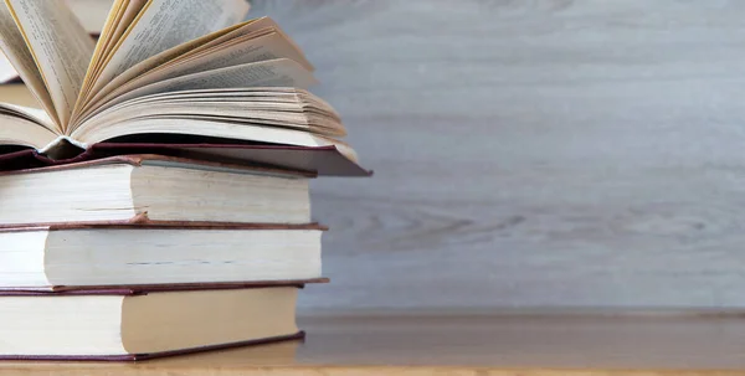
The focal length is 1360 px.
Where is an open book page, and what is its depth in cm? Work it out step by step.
Location: (209, 132)
Opposite edges: (77, 129), (355, 154)
Size in pixels = sqrt((355 - 77)**2 + (154 - 129)**2) = 279 px
Actual size ~ 13.5 cm
Distance = focal length * actual size / size in pixels = 1360 * 13.5 / 279 = 65.8 cm
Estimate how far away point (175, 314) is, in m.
0.658
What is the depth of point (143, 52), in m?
0.680
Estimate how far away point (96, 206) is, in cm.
63.7
